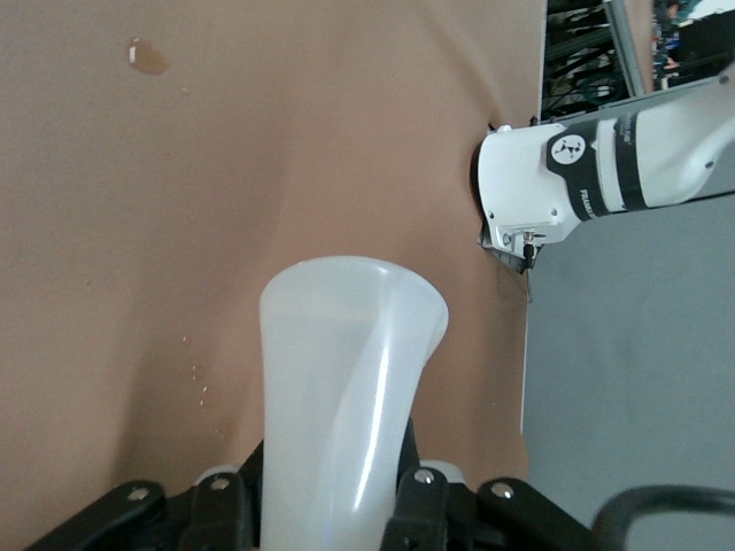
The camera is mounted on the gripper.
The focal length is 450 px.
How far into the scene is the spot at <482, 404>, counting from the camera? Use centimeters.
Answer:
58.7
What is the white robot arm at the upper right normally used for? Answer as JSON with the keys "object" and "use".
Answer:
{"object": "robot arm", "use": "moving and handling objects"}
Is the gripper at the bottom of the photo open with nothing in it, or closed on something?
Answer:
Closed on something
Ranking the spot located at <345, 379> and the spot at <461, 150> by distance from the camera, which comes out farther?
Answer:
spot at <461, 150>
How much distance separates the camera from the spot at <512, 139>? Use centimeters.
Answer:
58.5
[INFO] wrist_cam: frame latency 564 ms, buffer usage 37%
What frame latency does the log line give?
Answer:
564 ms
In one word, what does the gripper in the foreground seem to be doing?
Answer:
Holding
